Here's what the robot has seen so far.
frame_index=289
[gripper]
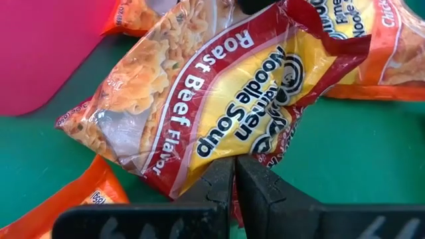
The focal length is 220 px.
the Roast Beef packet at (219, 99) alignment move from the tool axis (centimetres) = 0.8 to the left, 3.1 up
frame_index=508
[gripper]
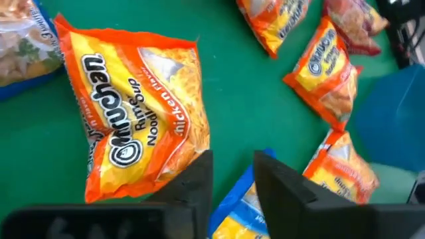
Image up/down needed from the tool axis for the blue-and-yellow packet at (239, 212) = down
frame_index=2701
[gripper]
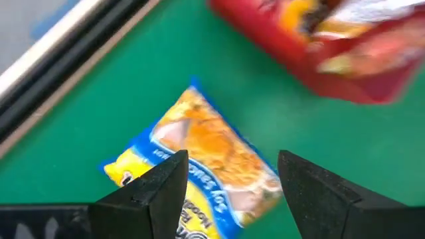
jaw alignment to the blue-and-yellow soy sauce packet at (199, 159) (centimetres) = 2.2 to the left, 3.7 down
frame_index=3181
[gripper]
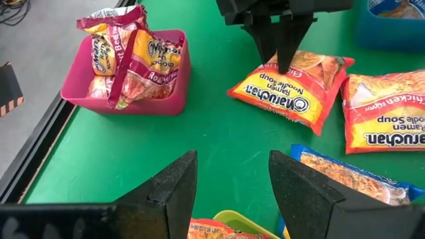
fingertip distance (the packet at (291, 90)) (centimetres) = 22.2
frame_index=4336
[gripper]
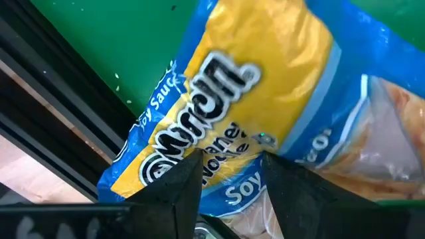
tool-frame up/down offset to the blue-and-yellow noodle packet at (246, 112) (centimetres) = 3.0 up
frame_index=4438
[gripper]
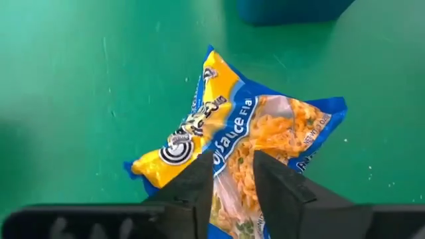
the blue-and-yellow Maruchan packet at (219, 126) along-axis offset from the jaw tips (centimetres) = 3.8
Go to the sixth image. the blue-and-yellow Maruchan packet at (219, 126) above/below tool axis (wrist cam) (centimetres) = 0.3 up
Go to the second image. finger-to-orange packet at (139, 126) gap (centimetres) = 8.1
